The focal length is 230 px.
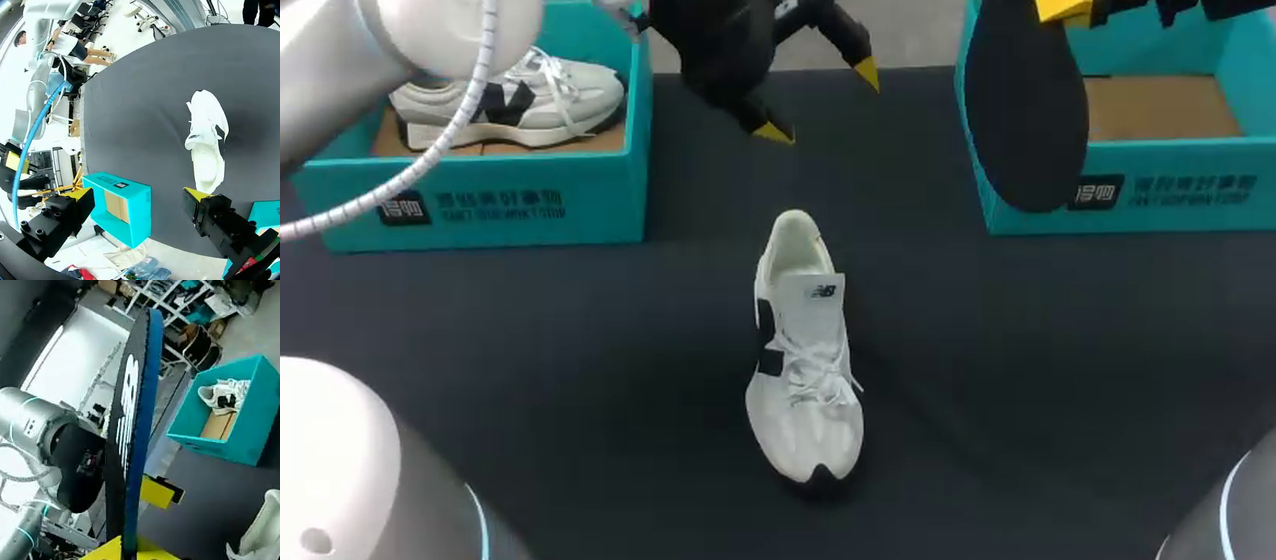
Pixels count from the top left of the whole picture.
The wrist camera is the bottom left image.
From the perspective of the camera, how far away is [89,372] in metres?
4.762

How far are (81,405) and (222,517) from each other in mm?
3822

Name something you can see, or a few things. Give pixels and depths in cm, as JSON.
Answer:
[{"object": "insole", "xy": [272, 522], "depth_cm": 39.1}]

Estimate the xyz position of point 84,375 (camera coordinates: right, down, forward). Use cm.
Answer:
(-115.7, -96.1, 473.7)

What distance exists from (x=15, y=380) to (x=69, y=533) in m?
3.662

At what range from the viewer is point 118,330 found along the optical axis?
16.209 ft

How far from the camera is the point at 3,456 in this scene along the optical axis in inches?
170.22

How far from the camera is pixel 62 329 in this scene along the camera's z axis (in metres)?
4.659

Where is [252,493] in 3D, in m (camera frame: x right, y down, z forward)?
(0.300, 0.186, 0.534)

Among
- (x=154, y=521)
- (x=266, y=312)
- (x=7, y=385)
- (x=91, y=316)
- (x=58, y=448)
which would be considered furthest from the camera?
(x=91, y=316)

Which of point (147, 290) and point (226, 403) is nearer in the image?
point (226, 403)

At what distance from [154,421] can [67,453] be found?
126.4 cm

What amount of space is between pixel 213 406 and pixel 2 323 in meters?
4.379

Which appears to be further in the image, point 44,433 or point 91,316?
point 91,316

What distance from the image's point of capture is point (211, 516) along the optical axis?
0.617m

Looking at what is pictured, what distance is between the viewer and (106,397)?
433.5cm

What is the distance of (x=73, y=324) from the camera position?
473.4 centimetres

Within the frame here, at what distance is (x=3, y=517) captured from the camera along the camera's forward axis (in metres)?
4.205
